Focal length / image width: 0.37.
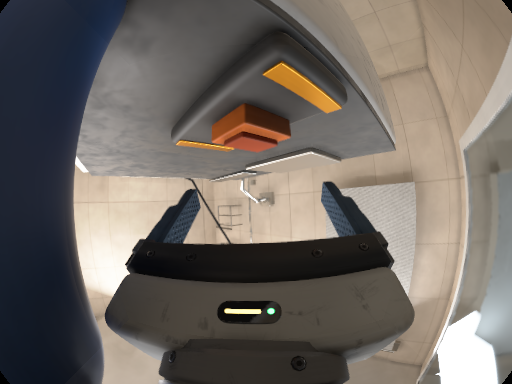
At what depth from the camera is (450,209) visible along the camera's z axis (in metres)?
0.801

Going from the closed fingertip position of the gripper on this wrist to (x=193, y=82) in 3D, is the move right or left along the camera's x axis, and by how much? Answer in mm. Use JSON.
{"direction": "left", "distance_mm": 53}

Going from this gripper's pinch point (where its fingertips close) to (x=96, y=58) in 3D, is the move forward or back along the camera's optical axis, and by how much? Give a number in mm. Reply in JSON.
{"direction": "back", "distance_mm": 126}

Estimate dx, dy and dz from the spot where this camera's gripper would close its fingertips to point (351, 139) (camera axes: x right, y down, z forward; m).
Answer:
(0.159, -0.092, 0.120)

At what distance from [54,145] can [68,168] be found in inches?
0.46

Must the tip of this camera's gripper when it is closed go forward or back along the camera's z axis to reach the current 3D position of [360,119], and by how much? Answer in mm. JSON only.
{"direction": "forward", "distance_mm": 38}

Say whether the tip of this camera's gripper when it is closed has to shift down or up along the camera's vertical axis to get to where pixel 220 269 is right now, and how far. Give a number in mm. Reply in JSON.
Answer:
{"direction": "down", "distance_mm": 26}

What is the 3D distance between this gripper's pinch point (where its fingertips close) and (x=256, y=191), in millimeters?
2160

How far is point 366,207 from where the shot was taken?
1.181 m

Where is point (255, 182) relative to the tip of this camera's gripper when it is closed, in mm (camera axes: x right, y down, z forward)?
(-9, -120, 2169)

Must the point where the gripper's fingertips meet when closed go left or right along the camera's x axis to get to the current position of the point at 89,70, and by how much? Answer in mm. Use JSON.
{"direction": "left", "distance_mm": 60}

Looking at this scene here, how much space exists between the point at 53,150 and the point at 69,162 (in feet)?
0.038

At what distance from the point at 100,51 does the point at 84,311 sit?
0.091 m

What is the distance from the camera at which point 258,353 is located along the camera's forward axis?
0.031m

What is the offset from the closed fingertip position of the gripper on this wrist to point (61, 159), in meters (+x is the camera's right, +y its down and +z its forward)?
(-0.056, -0.012, -0.133)

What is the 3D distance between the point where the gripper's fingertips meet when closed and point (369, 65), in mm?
327

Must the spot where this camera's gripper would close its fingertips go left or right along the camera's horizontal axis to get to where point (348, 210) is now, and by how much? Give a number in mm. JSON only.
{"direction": "right", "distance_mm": 57}

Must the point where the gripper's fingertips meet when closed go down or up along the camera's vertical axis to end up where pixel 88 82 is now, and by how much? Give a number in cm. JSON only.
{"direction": "up", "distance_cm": 4.1}

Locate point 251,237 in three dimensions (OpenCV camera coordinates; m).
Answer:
(-0.055, 0.555, 2.251)

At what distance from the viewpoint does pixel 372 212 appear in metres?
1.145
